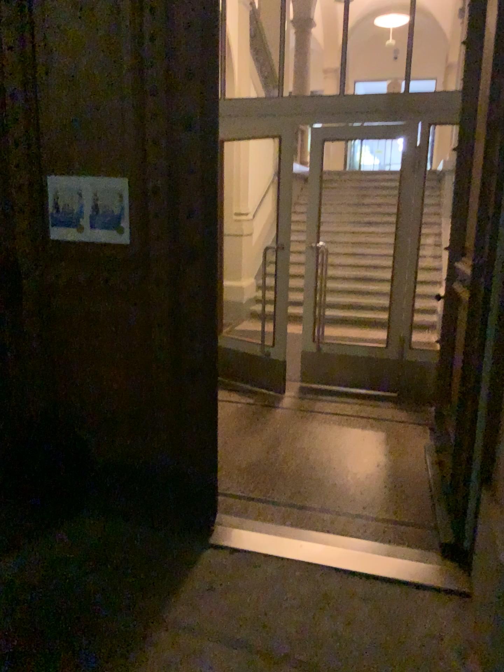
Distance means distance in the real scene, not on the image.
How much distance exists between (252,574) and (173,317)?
119 centimetres

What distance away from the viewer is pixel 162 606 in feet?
7.41

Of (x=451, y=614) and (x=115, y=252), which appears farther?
(x=115, y=252)

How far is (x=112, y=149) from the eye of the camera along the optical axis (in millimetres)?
2555

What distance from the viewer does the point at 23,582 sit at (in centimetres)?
240

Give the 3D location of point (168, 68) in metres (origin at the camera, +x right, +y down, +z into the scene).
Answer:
(-0.35, -1.11, 2.39)

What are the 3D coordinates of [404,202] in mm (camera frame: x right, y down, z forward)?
(1222, -1008, 4469)

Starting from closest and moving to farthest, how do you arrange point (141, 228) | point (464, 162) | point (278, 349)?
point (141, 228) < point (464, 162) < point (278, 349)

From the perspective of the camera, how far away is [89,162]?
260 centimetres

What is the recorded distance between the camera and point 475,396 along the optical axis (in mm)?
2508

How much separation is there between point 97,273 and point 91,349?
389 millimetres

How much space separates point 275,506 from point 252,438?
0.91 m

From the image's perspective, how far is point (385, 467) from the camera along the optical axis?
351cm

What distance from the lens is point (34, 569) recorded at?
8.14 feet

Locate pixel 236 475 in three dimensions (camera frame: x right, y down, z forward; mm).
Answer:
(-88, 880, 3369)

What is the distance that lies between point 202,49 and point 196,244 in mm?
805

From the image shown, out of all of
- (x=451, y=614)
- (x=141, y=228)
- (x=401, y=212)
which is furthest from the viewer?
(x=401, y=212)

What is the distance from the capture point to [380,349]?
4.82 meters

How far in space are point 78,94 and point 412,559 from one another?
2607 millimetres

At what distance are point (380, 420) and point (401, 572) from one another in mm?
1924

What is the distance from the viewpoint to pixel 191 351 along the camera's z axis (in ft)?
8.70
